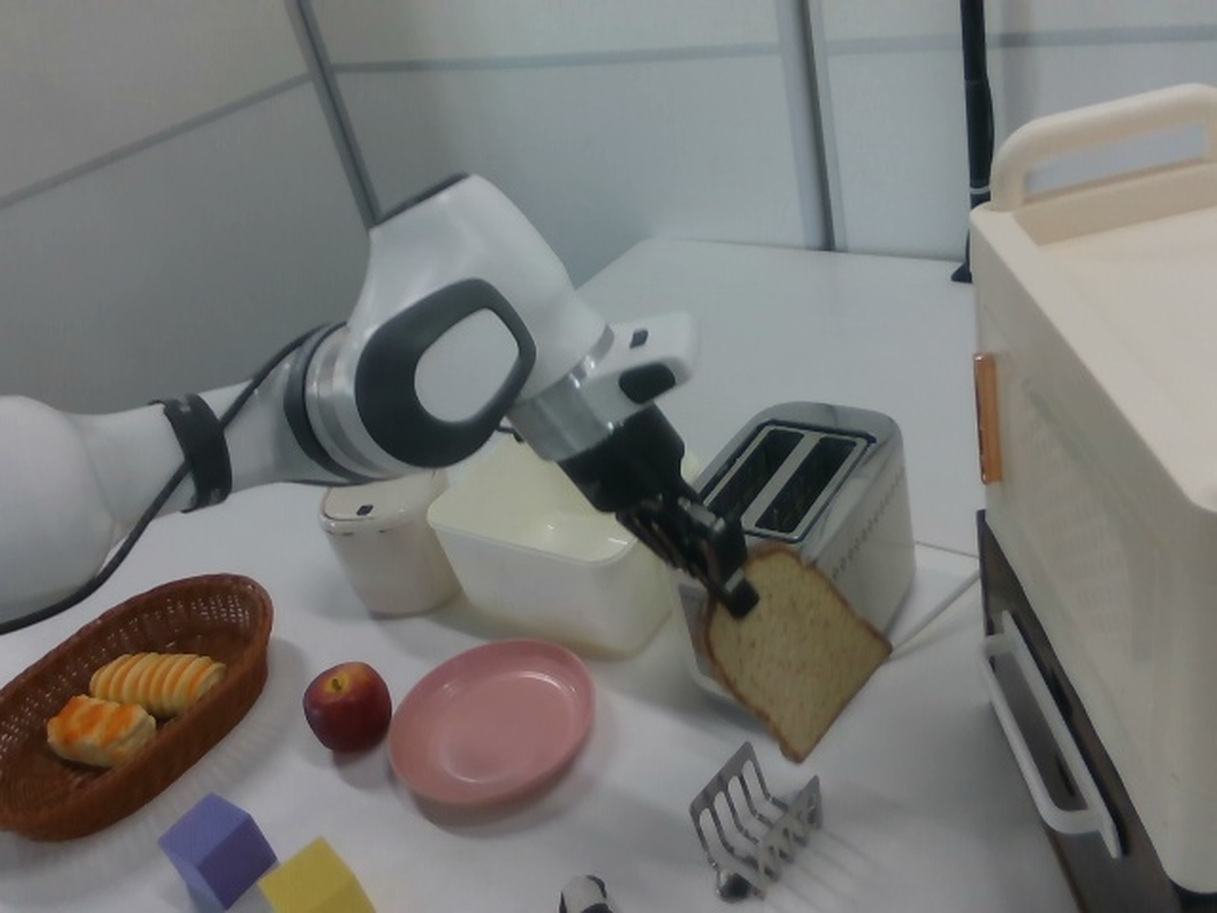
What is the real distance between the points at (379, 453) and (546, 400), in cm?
11.3
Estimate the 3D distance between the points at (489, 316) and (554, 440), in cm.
10.3
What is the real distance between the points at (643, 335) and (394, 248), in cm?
16.0
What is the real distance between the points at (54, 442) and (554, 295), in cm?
28.6
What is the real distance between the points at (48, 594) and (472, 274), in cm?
27.5
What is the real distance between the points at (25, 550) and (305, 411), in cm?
19.9
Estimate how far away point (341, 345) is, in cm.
63.6
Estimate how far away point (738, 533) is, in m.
0.74
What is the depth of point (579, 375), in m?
0.69
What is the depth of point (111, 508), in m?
0.54
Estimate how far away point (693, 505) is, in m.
0.74
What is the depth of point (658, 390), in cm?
69.0
